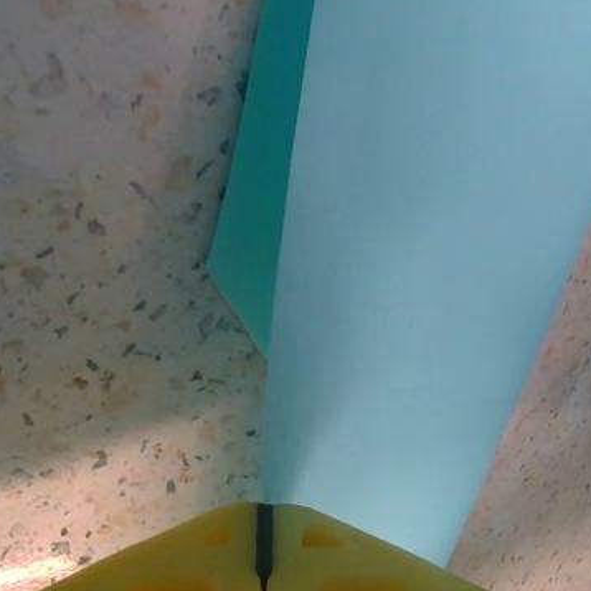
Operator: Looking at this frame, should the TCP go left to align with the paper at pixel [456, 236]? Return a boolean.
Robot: false
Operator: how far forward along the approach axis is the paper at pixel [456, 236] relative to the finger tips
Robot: 0.05 metres
